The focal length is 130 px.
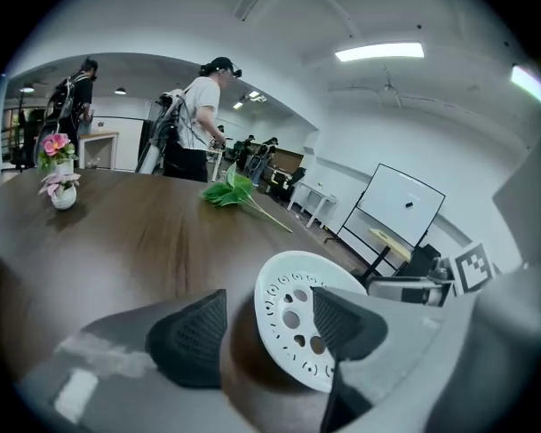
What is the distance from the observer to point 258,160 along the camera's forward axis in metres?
3.914

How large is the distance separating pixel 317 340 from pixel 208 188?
42.0 centimetres

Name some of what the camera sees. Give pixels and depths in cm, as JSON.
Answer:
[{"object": "steamer tray", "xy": [296, 320], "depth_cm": 15.7}]

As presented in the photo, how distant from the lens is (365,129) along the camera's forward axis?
215.2cm

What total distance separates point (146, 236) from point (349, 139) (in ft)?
11.297

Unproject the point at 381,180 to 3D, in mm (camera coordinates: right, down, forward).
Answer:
(1854, -617, 1847)

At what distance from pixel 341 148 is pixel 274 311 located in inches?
131.55

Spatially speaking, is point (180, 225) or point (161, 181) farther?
point (161, 181)

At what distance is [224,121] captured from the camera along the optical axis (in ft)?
16.054

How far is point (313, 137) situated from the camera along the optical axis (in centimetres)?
306.8

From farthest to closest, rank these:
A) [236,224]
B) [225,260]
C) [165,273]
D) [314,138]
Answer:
[314,138] → [236,224] → [225,260] → [165,273]

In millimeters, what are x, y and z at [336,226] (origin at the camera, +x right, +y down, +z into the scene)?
(1431, 205, 2747)

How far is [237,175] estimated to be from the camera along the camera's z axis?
0.366 meters

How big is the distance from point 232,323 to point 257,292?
5.0cm

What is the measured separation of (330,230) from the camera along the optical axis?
2849 millimetres

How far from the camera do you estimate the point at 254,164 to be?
401.7 cm

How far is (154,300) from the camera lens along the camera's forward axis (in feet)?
0.356

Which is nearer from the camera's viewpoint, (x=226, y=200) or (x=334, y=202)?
(x=226, y=200)
